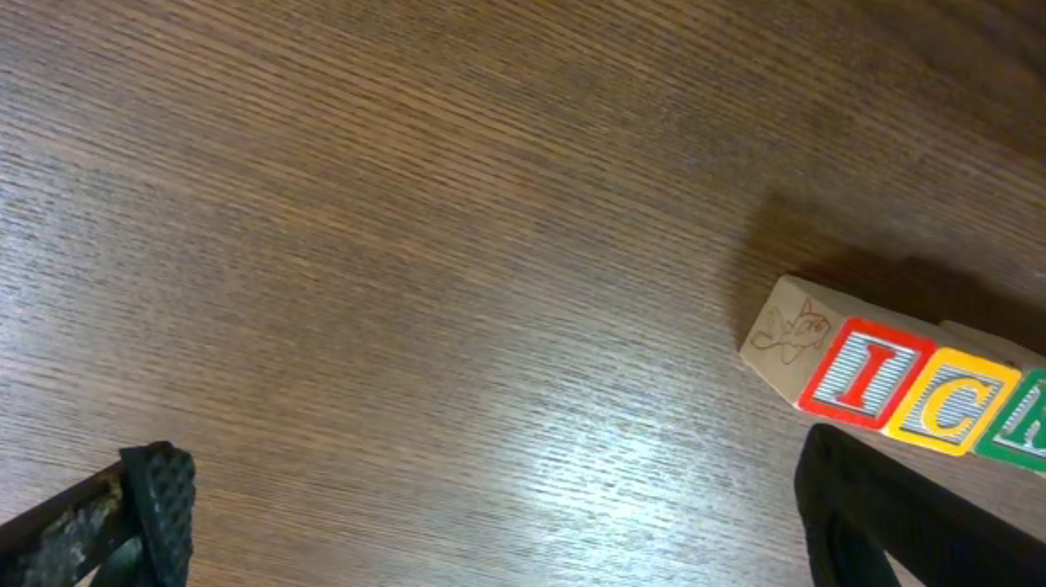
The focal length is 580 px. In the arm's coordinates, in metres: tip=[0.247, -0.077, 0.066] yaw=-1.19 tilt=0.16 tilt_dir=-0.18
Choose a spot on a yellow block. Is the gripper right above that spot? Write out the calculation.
Yellow block: at (965, 385)
Spot straight below the gripper: (451, 299)
Offset right in the image ≈ 0.141 m
Offset up in the image ≈ -0.018 m
Image right, in the arm's axes = (cos(yaw), sin(yaw)) = (cos(-1.19), sin(-1.19)) = (0.372, -0.928)
Image up, in the arm's axes = (-sin(yaw), cos(yaw)) = (0.928, 0.372)
Move = offset right × image right + offset up × image up = 0.141 × (0.372, -0.928) + (-0.018) × (0.928, 0.372) = (0.036, -0.138) m
New position = tip + move = (0.247, -0.077) + (0.036, -0.138) = (0.283, -0.215) m
Length of the move = √(0.036² + (-0.138)²) = 0.143 m
Lined up (within 0.02 m)? 0.143 ≥ 0.02, so no
